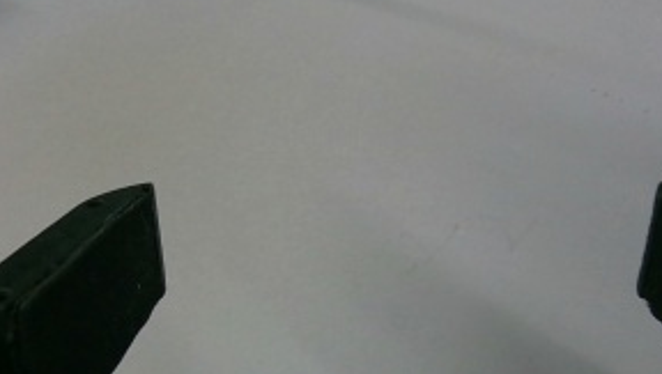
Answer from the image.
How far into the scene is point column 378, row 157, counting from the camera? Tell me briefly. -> Looks like 189 millimeters.
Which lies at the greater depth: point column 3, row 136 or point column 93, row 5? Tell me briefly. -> Point column 93, row 5, by depth.
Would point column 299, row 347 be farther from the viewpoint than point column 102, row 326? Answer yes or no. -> Yes.
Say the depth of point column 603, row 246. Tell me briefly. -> Somewhere near 147 millimeters.
